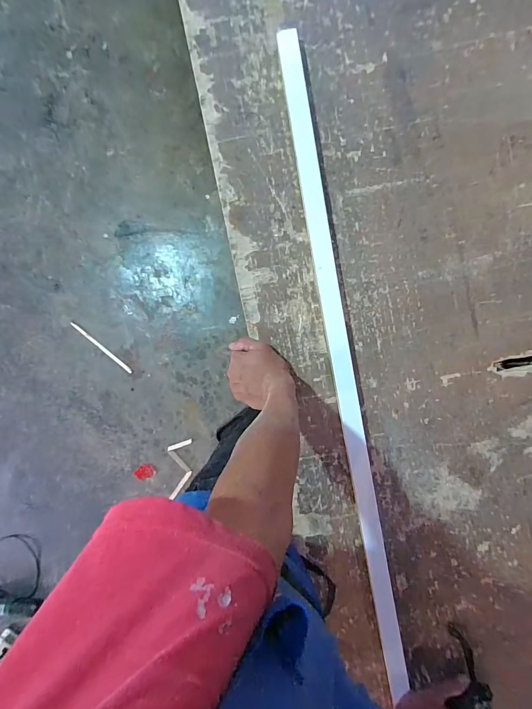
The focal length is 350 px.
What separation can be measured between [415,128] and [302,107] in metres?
0.178

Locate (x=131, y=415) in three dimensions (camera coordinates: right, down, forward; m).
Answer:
(-0.522, 0.243, 1.365)

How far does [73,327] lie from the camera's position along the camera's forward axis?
4.472ft

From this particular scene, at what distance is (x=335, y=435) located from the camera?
0.560 metres

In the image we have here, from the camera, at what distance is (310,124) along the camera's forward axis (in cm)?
53.3

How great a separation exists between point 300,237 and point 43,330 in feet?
4.056

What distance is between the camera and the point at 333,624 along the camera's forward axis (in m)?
0.564

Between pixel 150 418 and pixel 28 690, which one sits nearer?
pixel 28 690

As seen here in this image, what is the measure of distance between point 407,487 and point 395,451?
6.2 centimetres

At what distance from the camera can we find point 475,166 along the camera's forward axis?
0.546 metres

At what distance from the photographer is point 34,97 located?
1.341m

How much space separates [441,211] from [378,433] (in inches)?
14.44

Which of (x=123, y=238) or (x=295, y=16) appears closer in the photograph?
(x=295, y=16)

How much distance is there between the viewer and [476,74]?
1.758 feet

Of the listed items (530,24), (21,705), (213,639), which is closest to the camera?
(21,705)

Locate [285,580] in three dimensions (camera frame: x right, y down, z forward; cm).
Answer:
(2.5, 28.7, 42.6)

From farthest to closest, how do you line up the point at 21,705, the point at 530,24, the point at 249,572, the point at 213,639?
the point at 530,24 → the point at 249,572 → the point at 213,639 → the point at 21,705

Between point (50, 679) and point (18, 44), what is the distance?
6.214 ft

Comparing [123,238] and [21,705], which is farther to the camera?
[123,238]

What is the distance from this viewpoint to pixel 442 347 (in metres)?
0.552

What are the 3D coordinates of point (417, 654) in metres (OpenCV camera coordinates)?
(0.254, 0.506, 0.556)

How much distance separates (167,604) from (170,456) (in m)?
1.266

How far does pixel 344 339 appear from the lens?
0.536 m
